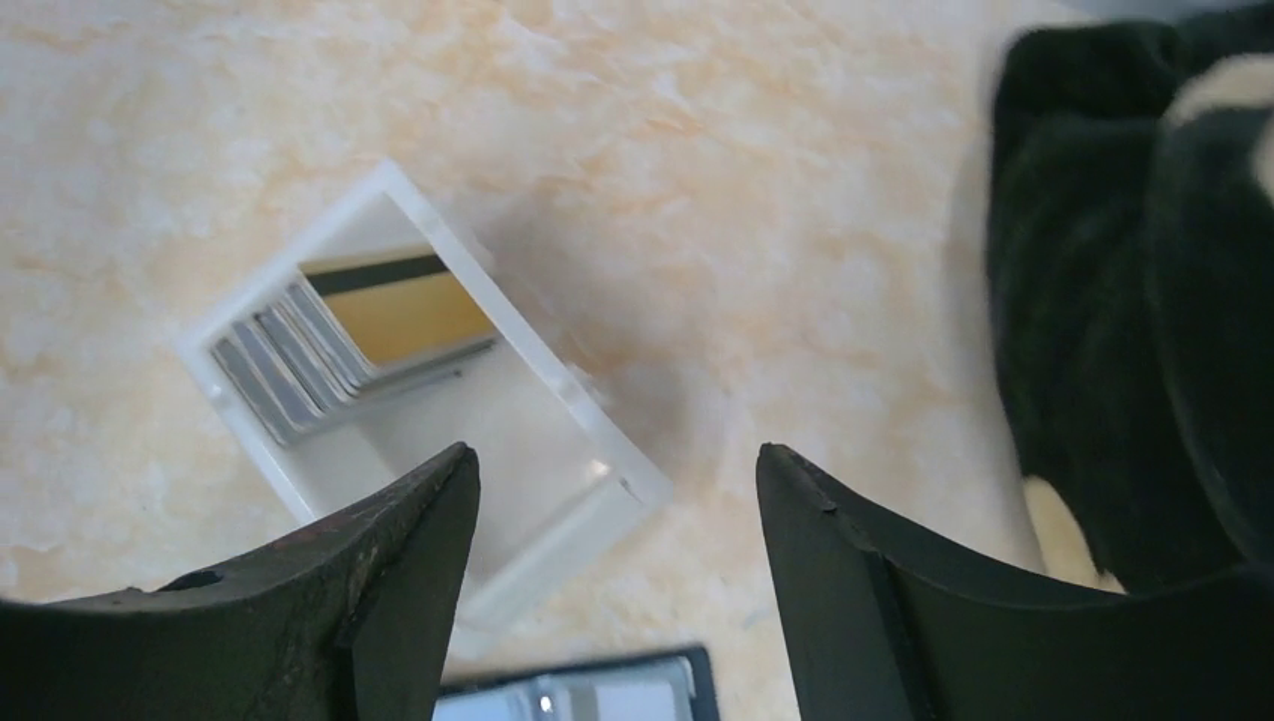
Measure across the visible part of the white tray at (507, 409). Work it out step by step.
Actual size ≈ 18.3 cm
Opposite edges: (282, 253), (557, 587)
Size in pixels = sqrt((557 - 282)^2 + (587 - 253)^2) = 433 px
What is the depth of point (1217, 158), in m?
0.200
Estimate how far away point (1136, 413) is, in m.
0.212
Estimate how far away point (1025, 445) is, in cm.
27.2
